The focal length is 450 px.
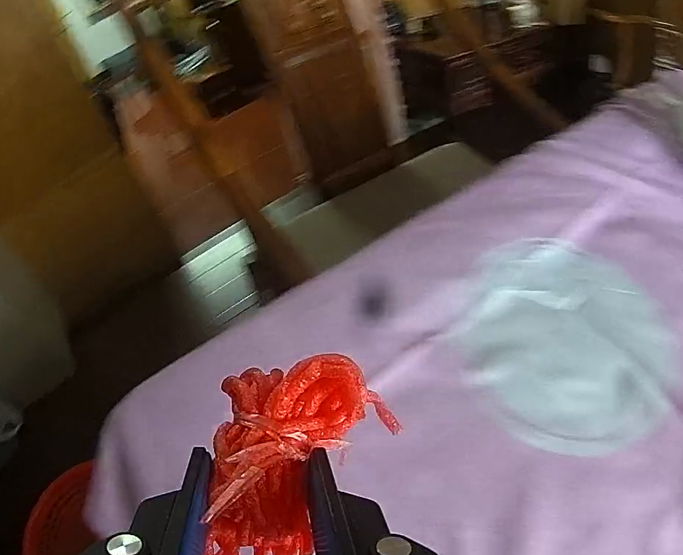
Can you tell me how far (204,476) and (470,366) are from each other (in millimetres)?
200

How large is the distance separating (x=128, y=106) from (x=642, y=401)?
4.190 metres

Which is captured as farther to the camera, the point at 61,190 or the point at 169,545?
the point at 61,190

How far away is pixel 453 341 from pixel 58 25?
142.5cm

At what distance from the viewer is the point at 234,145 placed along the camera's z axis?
253.6 cm

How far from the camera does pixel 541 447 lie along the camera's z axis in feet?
0.738

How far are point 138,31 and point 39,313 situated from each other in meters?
1.084

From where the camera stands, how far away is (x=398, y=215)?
75.0 cm

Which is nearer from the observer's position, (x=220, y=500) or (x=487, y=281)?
(x=220, y=500)

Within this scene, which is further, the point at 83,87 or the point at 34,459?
the point at 83,87

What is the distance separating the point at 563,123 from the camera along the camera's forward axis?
645 mm

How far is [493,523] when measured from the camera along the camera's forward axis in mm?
201

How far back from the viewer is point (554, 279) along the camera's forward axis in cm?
30.0

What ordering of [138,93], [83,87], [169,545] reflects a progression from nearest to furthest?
[169,545], [83,87], [138,93]

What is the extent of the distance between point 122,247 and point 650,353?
1.659m

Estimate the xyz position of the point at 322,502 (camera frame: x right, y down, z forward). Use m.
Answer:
(-0.003, 0.048, 0.089)

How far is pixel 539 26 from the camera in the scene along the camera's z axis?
162.9 cm

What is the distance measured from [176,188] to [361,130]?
1.779 m

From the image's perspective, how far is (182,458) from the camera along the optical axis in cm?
22.5

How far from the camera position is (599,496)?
7.85 inches

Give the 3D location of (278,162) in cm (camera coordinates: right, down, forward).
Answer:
(-31.3, -61.4, 233.1)

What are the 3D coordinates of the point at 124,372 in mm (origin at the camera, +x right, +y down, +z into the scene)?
(-668, 285, 1261)

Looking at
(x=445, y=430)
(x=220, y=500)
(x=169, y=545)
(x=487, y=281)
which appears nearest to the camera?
(x=169, y=545)
